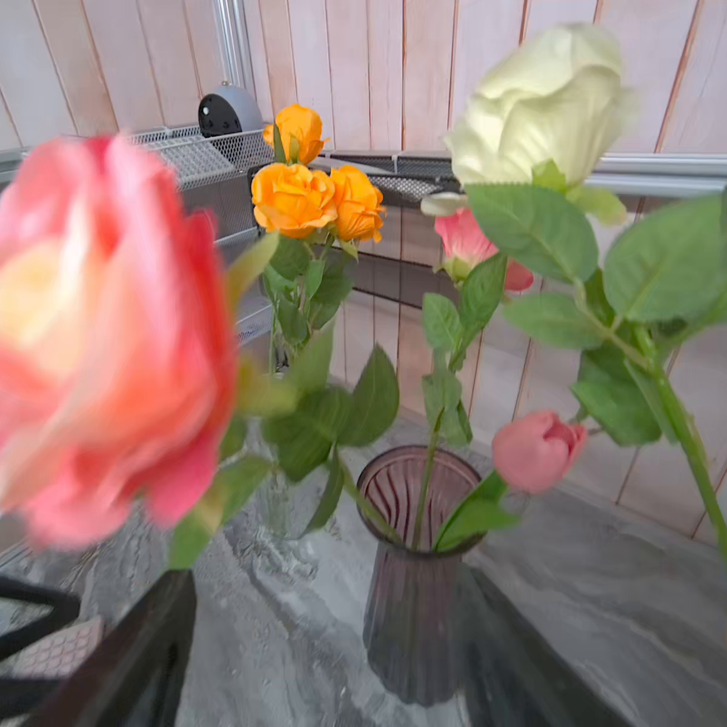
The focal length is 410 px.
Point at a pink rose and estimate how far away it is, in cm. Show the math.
Position in the image: (537, 445)
Edges: (515, 487), (554, 412)
Apparent span = sqrt((554 - 515)^2 + (487 - 412)^2) = 85 px
Physical span: about 4.1 cm
Distance = focal length * physical span / apparent span = 410 * 4.1 / 85 = 19.8 cm
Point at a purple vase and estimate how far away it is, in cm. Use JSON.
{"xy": [407, 637], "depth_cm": 34.2}
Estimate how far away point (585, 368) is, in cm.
20.7
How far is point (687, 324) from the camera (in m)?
0.171
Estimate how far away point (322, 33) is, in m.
0.602
